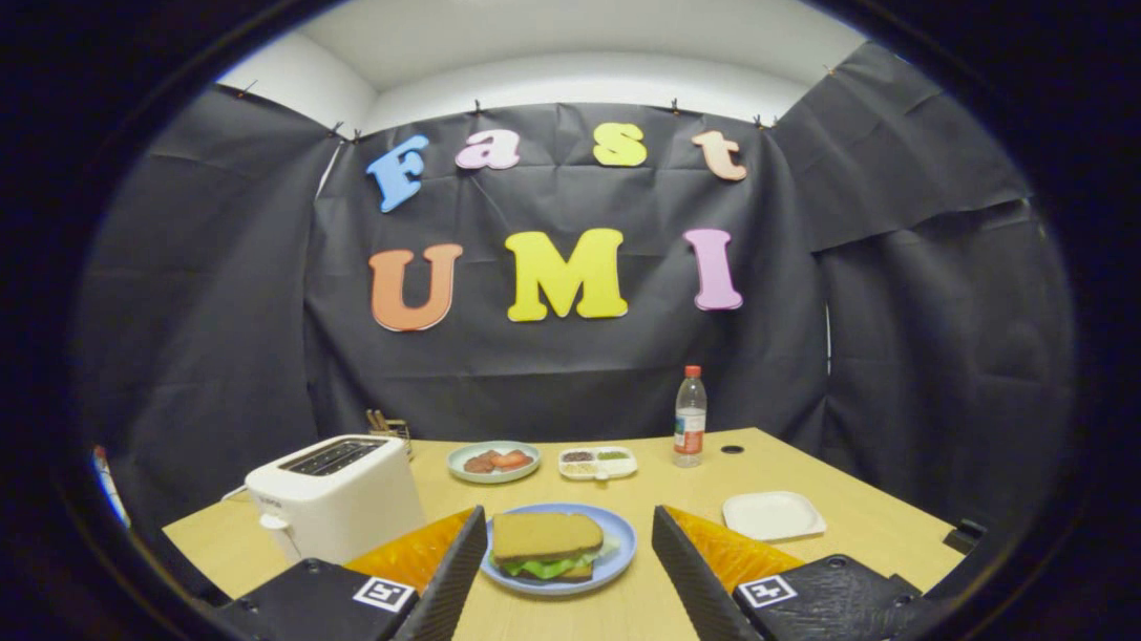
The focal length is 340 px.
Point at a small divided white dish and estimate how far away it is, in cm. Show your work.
Position in the image: (597, 462)
Endpoints: (557, 466), (636, 461)
Size in the image = √((636 − 557)² + (466 − 461)²) = 79 px
Actual size ≈ 16.3 cm
Depth = focal length × actual size / size in the image = 340 × 16.3 / 79 = 70.2 cm
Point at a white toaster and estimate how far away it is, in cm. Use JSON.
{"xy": [334, 495], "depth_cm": 21.5}
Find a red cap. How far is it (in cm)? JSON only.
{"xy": [694, 372], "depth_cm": 64.6}
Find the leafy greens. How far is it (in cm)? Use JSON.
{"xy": [541, 568], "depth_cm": 29.4}
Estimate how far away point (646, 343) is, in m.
1.004
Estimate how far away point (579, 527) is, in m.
0.358
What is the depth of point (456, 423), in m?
0.950
